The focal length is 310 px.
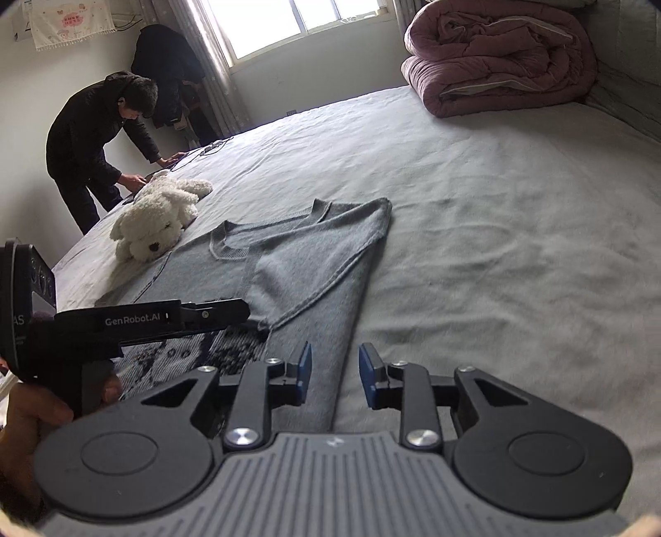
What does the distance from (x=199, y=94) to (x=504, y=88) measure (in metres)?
2.461

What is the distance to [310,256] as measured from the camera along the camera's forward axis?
0.344 meters

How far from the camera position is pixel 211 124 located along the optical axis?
93.19 inches

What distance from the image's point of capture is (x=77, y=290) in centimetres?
58.9

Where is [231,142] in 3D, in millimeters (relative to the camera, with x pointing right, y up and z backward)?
(-487, 632, -1330)

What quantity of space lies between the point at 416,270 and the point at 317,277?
3.88 inches

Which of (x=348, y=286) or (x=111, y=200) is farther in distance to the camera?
(x=111, y=200)

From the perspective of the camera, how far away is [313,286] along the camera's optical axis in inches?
11.86

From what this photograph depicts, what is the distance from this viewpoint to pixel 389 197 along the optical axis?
1.311 feet

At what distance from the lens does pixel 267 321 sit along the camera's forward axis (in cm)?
27.9

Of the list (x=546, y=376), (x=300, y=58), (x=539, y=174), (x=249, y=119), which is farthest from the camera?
(x=249, y=119)

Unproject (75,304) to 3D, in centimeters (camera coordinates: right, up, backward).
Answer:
(-59.7, -7.1, -52.3)

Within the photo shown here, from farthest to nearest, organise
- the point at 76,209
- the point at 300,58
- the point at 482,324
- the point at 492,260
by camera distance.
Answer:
the point at 300,58 → the point at 76,209 → the point at 492,260 → the point at 482,324

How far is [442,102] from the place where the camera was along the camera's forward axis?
634mm

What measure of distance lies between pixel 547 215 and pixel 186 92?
2.685 meters

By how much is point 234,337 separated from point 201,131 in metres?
2.731

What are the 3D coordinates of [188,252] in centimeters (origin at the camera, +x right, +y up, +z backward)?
(-24.2, 3.6, -47.3)

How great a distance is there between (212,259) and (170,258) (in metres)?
0.115

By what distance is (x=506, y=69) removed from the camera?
0.533m

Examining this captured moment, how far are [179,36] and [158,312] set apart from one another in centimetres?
282.8

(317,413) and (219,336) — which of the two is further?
(219,336)

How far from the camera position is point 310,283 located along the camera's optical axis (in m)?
0.307

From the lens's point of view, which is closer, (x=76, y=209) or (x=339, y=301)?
(x=339, y=301)
